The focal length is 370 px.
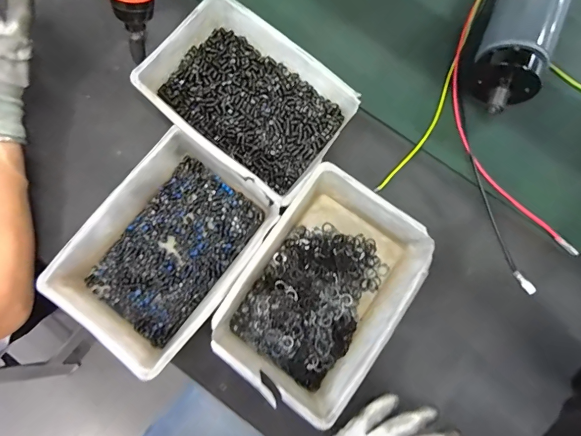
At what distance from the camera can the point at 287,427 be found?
1.216ft

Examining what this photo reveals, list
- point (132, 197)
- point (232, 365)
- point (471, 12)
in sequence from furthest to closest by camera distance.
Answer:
point (471, 12) → point (132, 197) → point (232, 365)

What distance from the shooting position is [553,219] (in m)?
0.433

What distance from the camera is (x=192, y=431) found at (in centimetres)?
49.0

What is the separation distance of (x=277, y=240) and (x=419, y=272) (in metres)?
0.137

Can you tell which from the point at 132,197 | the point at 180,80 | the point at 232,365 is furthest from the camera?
the point at 180,80

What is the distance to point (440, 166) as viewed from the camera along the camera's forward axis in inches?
16.70

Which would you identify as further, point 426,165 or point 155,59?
point 426,165

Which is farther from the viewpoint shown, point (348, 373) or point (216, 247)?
point (216, 247)

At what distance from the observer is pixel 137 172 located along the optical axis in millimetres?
356

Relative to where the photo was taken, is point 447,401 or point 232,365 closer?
point 232,365

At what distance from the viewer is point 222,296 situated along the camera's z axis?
13.33 inches

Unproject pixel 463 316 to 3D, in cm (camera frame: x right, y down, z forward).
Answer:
(18.0, 10.3, 39.8)

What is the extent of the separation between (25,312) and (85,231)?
0.118 metres

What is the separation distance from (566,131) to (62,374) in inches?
49.79

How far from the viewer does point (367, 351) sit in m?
0.344

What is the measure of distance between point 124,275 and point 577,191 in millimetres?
509

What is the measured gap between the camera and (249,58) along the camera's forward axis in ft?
1.369

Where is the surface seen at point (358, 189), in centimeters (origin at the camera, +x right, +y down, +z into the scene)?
(6.5, -2.7, 36.1)

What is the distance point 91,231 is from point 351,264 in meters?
0.264

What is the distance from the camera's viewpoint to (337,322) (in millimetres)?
382

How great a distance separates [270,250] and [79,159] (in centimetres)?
24.6

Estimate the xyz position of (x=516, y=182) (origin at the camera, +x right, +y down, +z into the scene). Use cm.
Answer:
(26.8, -4.3, 45.8)
